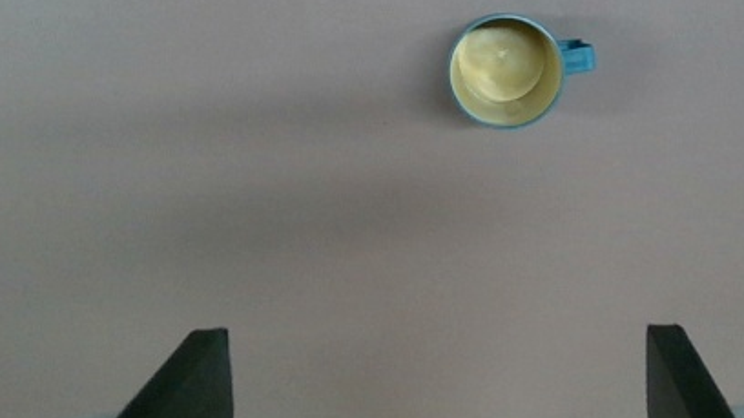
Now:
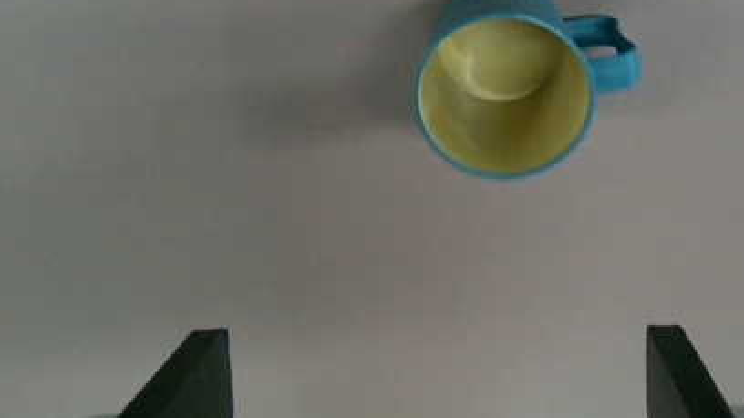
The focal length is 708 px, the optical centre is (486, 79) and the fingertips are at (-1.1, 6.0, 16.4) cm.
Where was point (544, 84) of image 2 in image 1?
[531, 88]
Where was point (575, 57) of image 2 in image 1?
[552, 47]
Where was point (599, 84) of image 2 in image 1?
[567, 65]
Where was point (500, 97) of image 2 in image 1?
[501, 99]
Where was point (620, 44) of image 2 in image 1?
[584, 49]
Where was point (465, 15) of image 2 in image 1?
[480, 23]
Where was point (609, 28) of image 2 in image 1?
[577, 43]
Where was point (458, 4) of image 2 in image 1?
[474, 23]
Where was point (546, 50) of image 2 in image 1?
[533, 58]
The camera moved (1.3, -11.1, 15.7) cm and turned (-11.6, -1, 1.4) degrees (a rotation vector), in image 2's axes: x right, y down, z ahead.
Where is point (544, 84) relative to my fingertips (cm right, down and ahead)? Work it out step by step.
Same point in image 1: (531, 88)
Lens distortion: small
With the camera's turn undone = (531, 88) rotated by (11.6, 1, -1.4) degrees = (543, -58)
Shift in y = -58 − 84 = -142 px
Pixels from centre = -58 − 79 = -137 px
Depth = (focal length × move down − pixels from centre × move ahead) ÷ shift = (708 × (-11.1) − (-137) × 15.7) ÷ (-142) = (-7858.8 − (-2150.9)) ÷ (-142) = -5707.9 ÷ (-142) = 40.2 cm
Right of the camera = (x − centre x) × depth ÷ focal length = (544 − 486) × 40.2 ÷ 708 = 3.3 cm
Down from the camera = (y − centre y) × depth ÷ focal length = (84 − 79) × 40.2 ÷ 708 = 0.3 cm
From the fingertips = (right, down, depth) − fingertips = (3.3, 0.3, 40.2) − (-1.1, 6.0, 16.4) = (4.4, -5.7, 23.8) cm
Would the fingertips close on that exact spot? no
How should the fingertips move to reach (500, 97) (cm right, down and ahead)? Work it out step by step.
Same point in image 1: (501, 99)
Lens distortion: small
With the camera's turn undone = (501, 99) rotated by (11.6, 1, -1.4) degrees = (512, -46)
Shift in y = -46 − 97 = -143 px
Pixels from centre = -46 − 79 = -125 px
Depth = (focal length × move down − pixels from centre × move ahead) ÷ shift = (708 × (-11.1) − (-125) × 15.7) ÷ (-143) = (-7858.8 − (-1962.5)) ÷ (-143) = -5896.3 ÷ (-143) = 41.2 cm
Right of the camera = (x − centre x) × depth ÷ focal length = (500 − 486) × 41.2 ÷ 708 = 0.8 cm
Down from the camera = (y − centre y) × depth ÷ focal length = (97 − 79) × 41.2 ÷ 708 = 1.0 cm
From the fingertips = (right, down, depth) − fingertips = (0.8, 1.0, 41.2) − (-1.1, 6.0, 16.4) = (1.9, -5.0, 24.8) cm
Would the fingertips close on that exact spot? no
